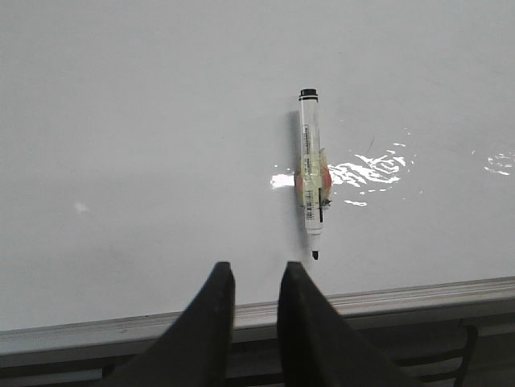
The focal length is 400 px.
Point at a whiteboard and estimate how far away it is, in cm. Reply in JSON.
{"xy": [149, 121], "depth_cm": 33.4}
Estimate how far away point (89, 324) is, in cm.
32.6
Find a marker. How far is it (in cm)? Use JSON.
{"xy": [310, 133], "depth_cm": 31.5}
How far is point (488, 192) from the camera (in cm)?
34.5
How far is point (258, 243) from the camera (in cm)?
33.6
